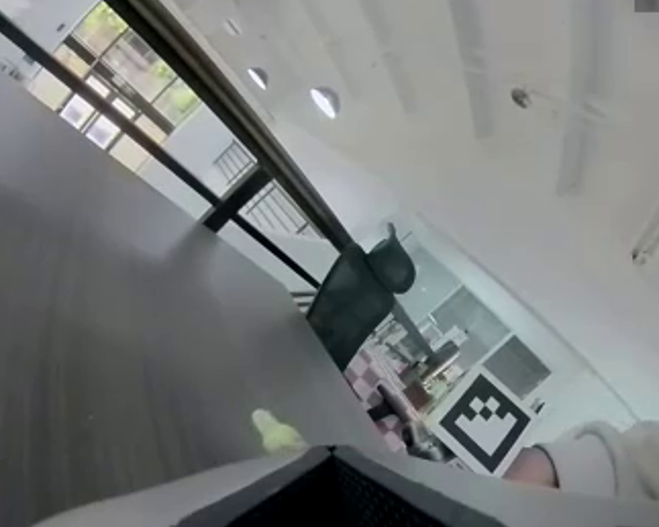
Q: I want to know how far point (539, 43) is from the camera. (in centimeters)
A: Around 224.1 cm.
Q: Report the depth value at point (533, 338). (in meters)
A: It's 3.902 m away.
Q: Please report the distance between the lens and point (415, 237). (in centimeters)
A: That's 514.2 cm.
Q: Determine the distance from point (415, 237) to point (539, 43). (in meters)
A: ~3.369 m
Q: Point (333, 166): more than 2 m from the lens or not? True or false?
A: true
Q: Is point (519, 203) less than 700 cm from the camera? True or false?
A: true
